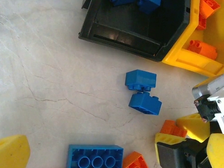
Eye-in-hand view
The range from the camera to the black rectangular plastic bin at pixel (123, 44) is 22.6 centimetres.
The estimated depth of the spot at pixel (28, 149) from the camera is 9.5 centimetres.
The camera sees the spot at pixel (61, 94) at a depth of 22.3 centimetres.
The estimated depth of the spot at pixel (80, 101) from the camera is 23.1 centimetres.
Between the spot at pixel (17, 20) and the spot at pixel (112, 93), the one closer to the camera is the spot at pixel (17, 20).
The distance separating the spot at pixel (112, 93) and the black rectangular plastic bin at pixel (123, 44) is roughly 7.0 centimetres.
